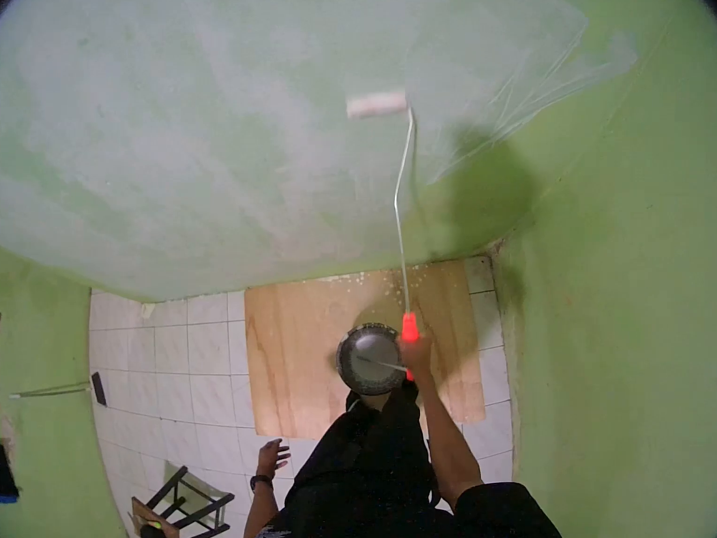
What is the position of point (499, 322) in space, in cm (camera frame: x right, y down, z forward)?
(74.6, 28.1, 138.6)

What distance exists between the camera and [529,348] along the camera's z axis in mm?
1110

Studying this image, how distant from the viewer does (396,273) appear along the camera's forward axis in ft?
4.96

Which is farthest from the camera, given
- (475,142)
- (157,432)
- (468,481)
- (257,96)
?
(157,432)

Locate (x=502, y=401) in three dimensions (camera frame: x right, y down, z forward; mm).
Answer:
(737, 673, 1230)

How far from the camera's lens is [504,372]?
1.29 meters

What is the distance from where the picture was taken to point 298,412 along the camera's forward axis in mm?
1358

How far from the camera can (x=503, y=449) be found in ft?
3.77

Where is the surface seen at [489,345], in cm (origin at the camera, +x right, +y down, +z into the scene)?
(67.4, 38.9, 133.8)

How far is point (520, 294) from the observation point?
1188 mm

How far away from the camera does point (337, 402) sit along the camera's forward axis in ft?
4.44

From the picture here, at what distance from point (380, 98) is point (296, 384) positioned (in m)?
1.36

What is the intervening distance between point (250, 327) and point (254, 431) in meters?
0.60

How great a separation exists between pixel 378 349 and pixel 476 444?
0.74 meters

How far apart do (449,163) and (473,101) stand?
0.24 meters

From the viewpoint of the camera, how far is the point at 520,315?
119.0 cm

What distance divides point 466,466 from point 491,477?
1.12 m

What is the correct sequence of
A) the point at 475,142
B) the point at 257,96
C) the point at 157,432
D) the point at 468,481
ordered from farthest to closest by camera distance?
the point at 157,432, the point at 475,142, the point at 257,96, the point at 468,481

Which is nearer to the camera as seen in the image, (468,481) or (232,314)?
(468,481)

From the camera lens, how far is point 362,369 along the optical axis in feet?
4.26

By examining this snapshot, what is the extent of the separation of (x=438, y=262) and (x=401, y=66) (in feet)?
4.05

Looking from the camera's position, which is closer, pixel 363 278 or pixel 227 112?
pixel 227 112

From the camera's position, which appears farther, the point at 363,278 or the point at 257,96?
the point at 363,278
